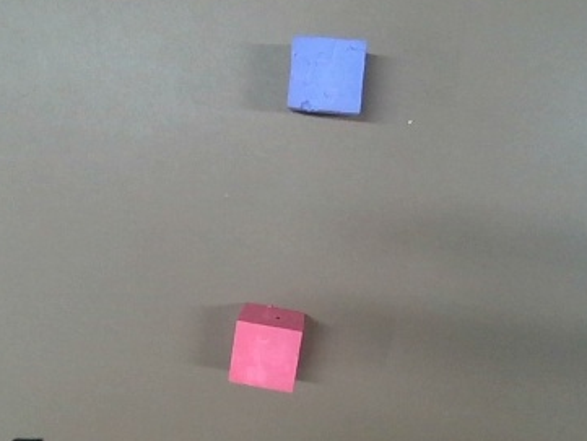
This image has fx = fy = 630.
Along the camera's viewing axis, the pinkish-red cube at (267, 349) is 56cm out.
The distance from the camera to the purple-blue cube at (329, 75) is 53cm.
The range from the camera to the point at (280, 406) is 63cm.
